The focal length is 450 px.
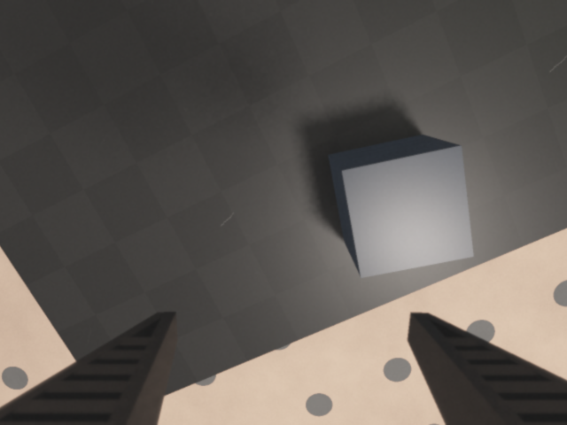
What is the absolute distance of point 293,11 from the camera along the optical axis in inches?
9.09

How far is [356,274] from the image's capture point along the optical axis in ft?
0.881

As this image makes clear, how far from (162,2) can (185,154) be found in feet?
0.256

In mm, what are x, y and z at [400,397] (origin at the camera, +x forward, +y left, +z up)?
(293, -74, -117)

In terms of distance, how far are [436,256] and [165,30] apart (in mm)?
175

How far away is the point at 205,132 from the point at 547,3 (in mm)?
184

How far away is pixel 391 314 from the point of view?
0.278m

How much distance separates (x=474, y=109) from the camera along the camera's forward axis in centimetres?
24.6

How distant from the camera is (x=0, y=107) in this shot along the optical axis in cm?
23.9

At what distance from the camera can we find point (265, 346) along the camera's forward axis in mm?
280

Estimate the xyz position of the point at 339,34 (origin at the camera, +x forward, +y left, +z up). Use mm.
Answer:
(234, -29, 91)

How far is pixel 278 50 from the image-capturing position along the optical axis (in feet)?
0.772

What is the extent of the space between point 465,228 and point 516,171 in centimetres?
7.1

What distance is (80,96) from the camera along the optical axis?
0.239m
